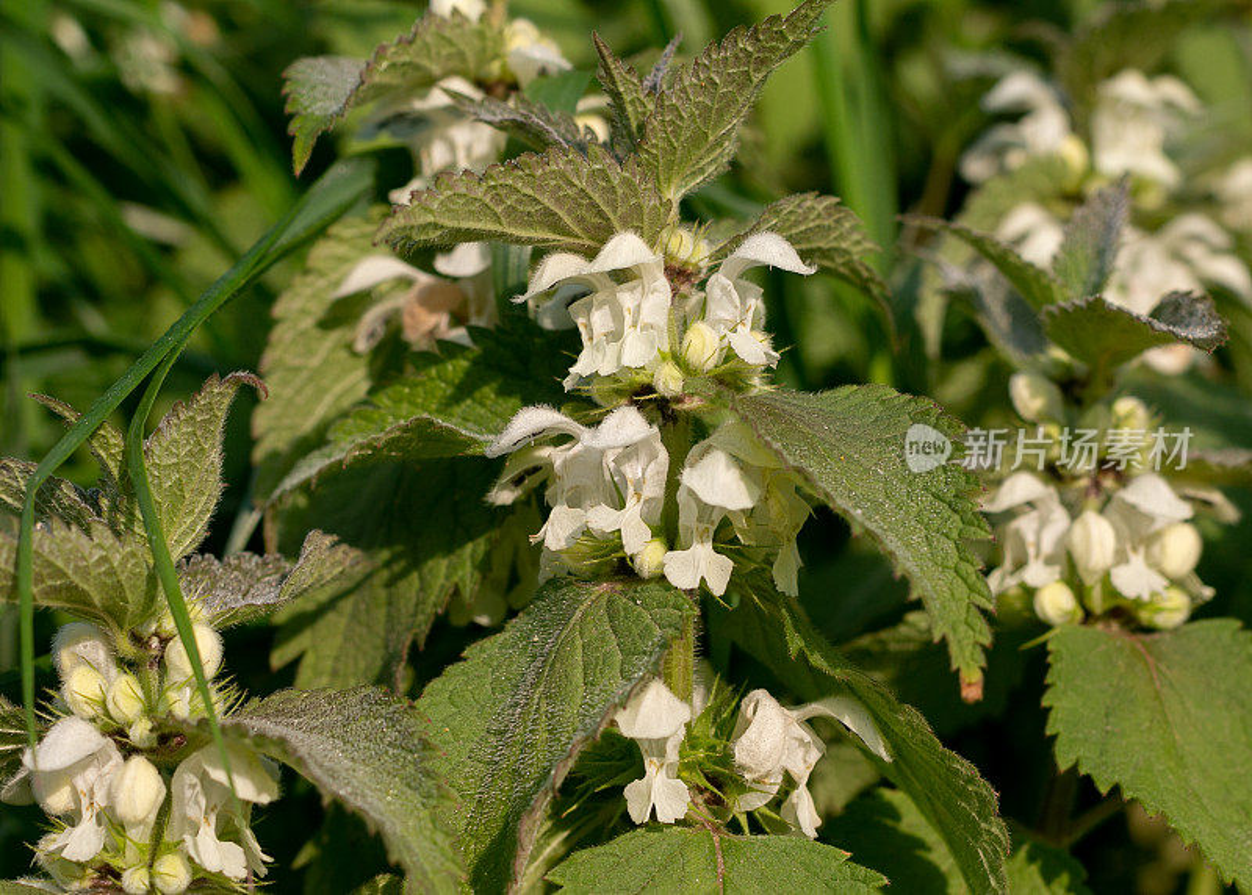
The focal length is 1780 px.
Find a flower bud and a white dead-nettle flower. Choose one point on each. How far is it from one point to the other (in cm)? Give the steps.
Flower bud: pixel (1091, 545), depth ≈ 28.9 cm
White dead-nettle flower: pixel (589, 474), depth ≈ 24.1 cm
Offset in the image plane ≈ 8.1 cm
Depth offset = 28.9 - 24.1 = 4.8 cm
Straight-line distance = √(offset in the image plane² + depth offset²) = √(8.1² + 4.8²) = 9.4 cm
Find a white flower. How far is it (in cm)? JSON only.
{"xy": [608, 304], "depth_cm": 23.9}
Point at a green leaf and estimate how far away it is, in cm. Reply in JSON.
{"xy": [446, 402], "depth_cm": 26.3}
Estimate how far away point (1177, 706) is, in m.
0.280
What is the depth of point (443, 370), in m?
0.268
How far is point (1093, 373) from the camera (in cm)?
30.3
